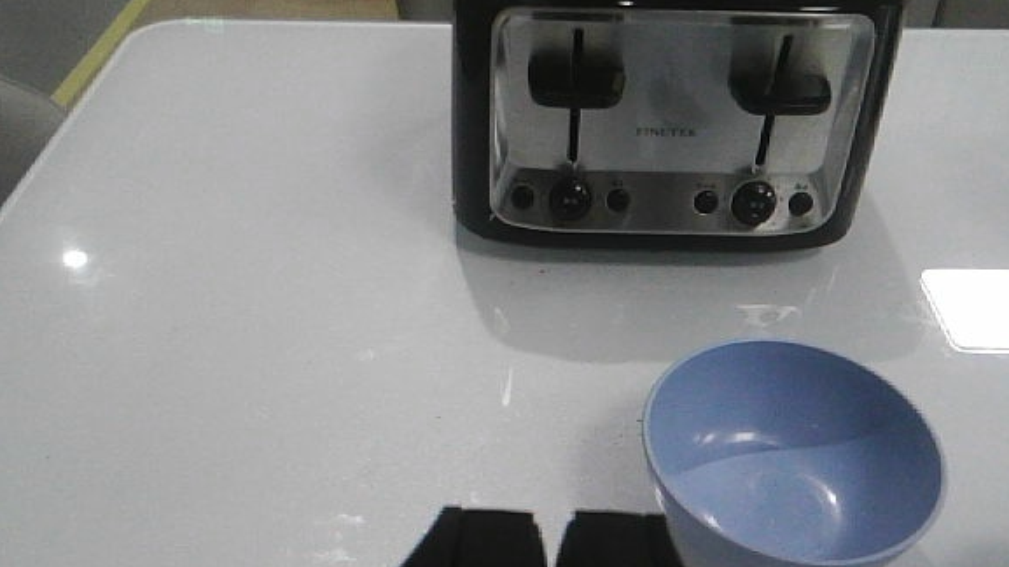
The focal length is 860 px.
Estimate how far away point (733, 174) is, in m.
0.530
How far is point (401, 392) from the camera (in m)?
0.481
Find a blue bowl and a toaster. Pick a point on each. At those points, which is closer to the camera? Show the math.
Blue bowl: pixel (787, 455), depth ≈ 44.6 cm
Toaster: pixel (654, 119), depth ≈ 50.5 cm
Comparison: 44.6 < 50.5
Closer: blue bowl
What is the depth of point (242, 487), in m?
0.432
